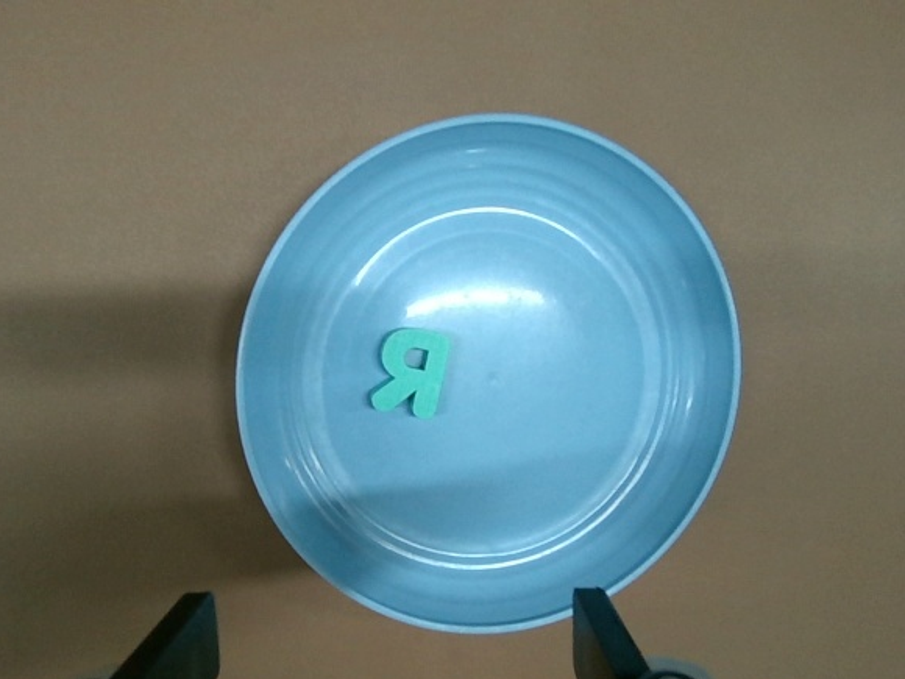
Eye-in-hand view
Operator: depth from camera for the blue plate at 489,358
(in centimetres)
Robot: 24.5 centimetres
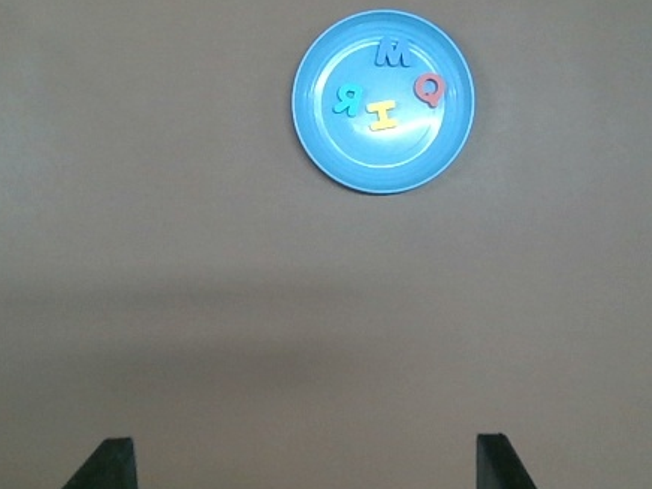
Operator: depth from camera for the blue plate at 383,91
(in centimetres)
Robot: 64.3 centimetres
